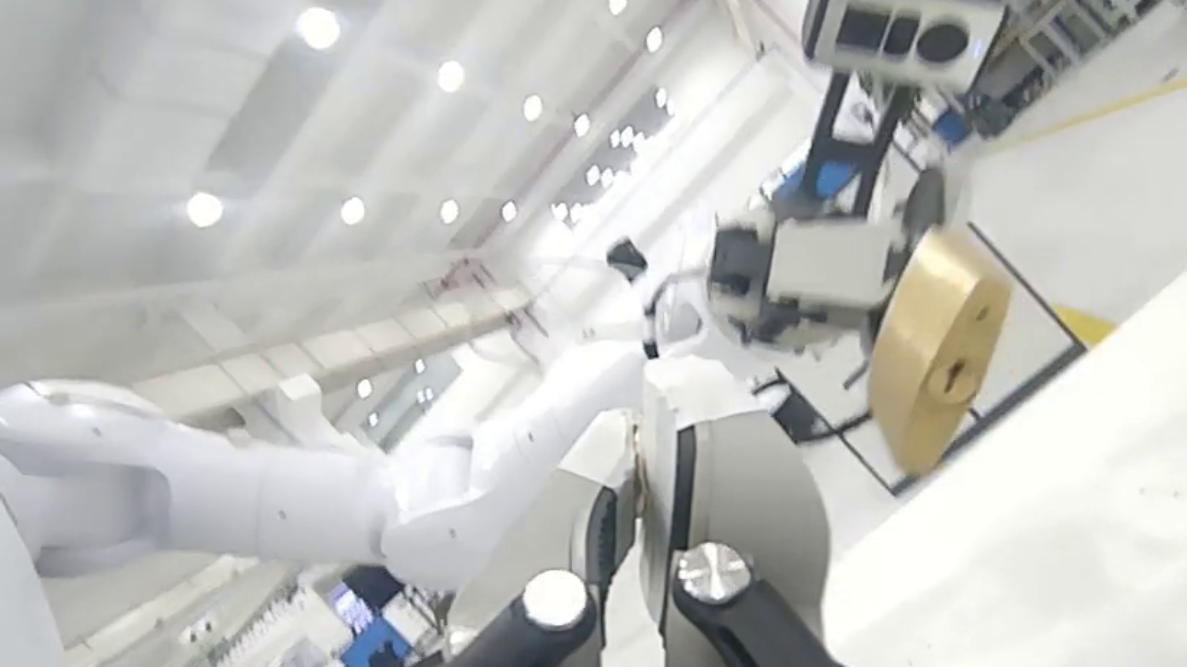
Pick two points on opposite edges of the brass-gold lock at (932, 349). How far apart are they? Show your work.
True size: about 5.3 cm
Opposite edges: (892, 461), (971, 244)
Size in the image = sqrt((971 - 892)^2 + (461 - 244)^2) = 231 px
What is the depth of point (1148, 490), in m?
0.391
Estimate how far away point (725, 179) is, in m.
5.979
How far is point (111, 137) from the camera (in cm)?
338.7
